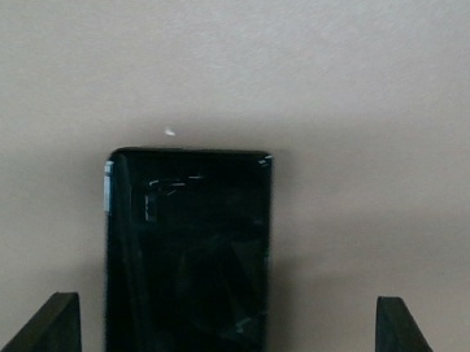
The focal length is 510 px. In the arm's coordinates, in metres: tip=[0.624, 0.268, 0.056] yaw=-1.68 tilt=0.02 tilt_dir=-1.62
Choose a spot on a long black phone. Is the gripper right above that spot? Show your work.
Long black phone: at (188, 287)
Where the gripper would land: (234, 251)
Offset right in the image ≈ -0.019 m
Offset up in the image ≈ -0.015 m
Image right, in the arm's axes = (cos(yaw), sin(yaw)) = (cos(-1.68), sin(-1.68)) = (-0.109, -0.994)
Image up, in the arm's axes = (-sin(yaw), cos(yaw)) = (0.994, -0.109)
Move = offset right * image right + offset up * image up = -0.019 * (-0.109, -0.994) + (-0.015) * (0.994, -0.109) = (-0.013, 0.021) m
Target = tip + move = (0.624, 0.268) + (-0.013, 0.021) = (0.611, 0.289) m
Distance to move = sqrt((-0.013)^2 + 0.021^2) = 0.025 m
Lined up (within 0.02 m)? 0.025 >= 0.02, so no
